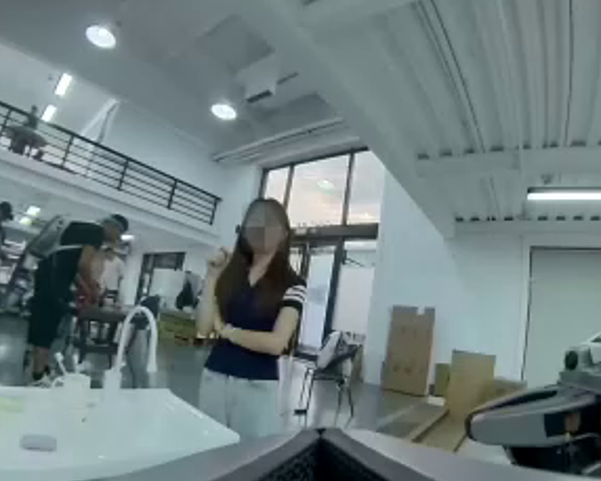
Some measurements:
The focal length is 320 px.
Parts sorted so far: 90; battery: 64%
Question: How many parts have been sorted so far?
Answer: 90 parts

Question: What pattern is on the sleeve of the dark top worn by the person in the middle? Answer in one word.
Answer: Stripes

Question: Find the depth of point column 545, row 51. Reply in plain English.
Answer: About 1.5 metres.

Question: Distance of the ceiling lamp at column 585, row 190 from the lens? Reply in plain English.
Answer: 2.3 metres from the camera.

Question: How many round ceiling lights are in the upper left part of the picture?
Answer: Two round lights

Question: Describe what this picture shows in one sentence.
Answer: A woman with long hair stands with her arms folded near a white sink in a bright, high-ceilinged workshop, with other people working behind her.

